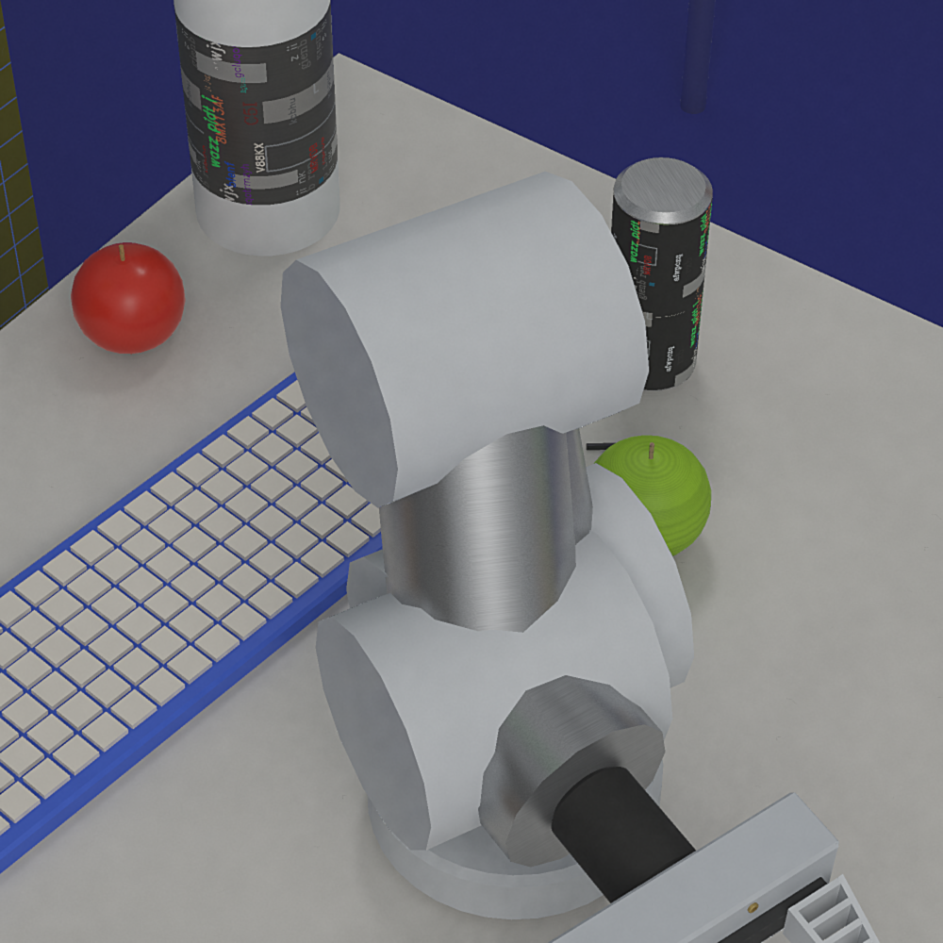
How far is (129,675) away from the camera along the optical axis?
1230 mm

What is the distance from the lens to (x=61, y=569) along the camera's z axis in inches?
50.32

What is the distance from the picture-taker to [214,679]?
123.3 cm

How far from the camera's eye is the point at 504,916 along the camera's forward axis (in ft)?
3.765

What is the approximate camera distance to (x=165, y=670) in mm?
1232

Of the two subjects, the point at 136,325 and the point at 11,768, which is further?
the point at 136,325

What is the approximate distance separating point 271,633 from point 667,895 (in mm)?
341

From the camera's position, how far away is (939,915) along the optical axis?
1156 millimetres

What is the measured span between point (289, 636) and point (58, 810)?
0.155 m

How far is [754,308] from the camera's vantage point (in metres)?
1.439

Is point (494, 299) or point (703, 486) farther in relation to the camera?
point (703, 486)

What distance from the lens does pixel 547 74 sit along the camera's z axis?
107.06 inches

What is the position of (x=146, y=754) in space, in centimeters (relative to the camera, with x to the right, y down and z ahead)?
(-16.1, 14.0, 121.5)

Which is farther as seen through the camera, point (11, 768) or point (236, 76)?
point (236, 76)

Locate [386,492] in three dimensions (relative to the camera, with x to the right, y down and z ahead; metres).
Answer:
(-0.035, 0.009, 1.009)

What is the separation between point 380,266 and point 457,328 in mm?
42

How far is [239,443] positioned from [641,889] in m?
0.452
